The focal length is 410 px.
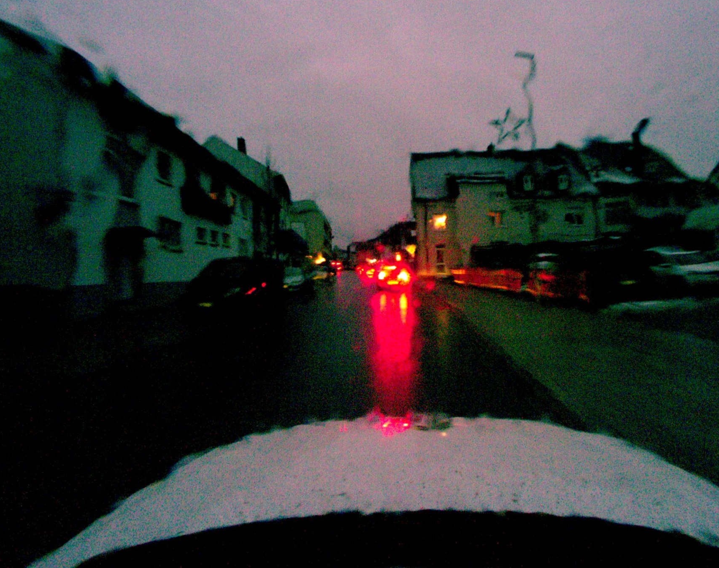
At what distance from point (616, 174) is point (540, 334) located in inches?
1388

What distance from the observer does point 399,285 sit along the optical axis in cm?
2313

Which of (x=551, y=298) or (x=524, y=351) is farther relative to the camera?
(x=551, y=298)

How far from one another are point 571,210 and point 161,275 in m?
30.9

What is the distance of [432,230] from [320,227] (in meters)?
43.0

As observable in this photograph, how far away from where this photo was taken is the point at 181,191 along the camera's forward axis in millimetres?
19993

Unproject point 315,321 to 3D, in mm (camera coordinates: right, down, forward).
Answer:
(-1043, 961, 11036)

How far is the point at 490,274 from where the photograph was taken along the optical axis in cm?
1916

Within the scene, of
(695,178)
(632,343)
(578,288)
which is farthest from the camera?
(695,178)

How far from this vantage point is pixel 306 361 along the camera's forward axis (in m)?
6.90

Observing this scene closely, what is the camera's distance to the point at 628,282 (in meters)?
11.6

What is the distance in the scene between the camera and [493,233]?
33523 mm

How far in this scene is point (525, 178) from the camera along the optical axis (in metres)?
33.5

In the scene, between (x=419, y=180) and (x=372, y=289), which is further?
(x=419, y=180)

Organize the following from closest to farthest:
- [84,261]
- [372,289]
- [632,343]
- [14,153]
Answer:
1. [632,343]
2. [14,153]
3. [84,261]
4. [372,289]

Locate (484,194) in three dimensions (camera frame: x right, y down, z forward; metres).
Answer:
(10.81, -7.52, 33.44)

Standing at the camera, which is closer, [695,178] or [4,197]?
[4,197]

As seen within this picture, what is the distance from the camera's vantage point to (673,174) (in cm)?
3367

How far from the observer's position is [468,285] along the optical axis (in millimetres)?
22665

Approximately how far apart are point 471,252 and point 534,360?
22.3m

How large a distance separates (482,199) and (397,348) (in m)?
29.1

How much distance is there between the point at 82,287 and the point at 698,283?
18569 mm

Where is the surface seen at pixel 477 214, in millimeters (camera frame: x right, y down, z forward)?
(10219, -5800, 33437)
